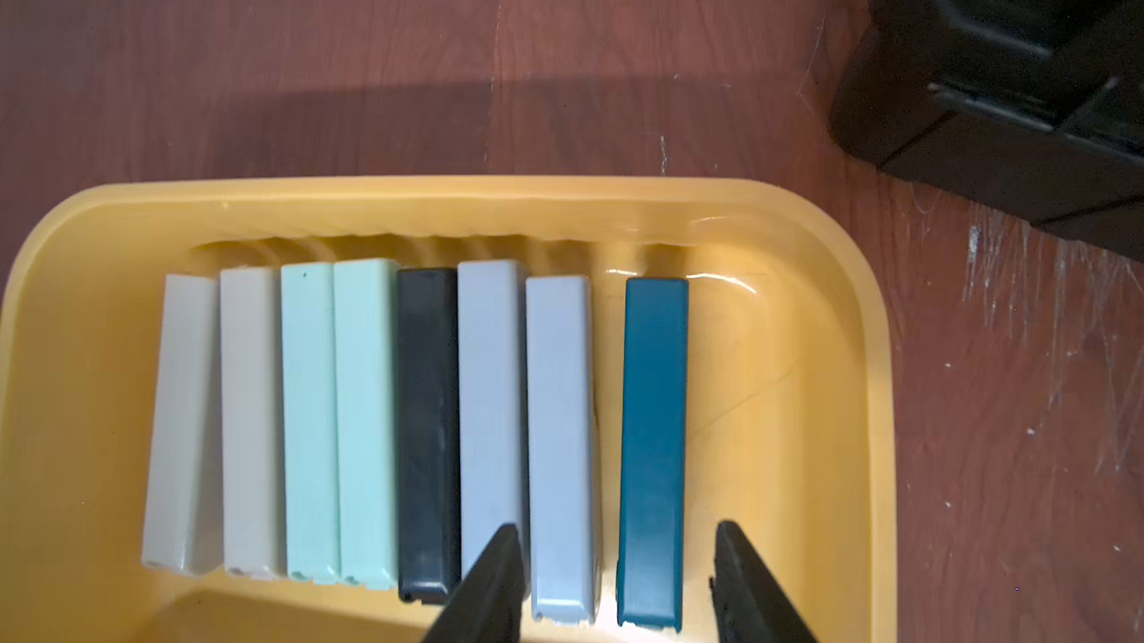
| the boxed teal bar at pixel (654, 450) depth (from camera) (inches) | 7.6 |
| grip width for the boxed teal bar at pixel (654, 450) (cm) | 2.7 |
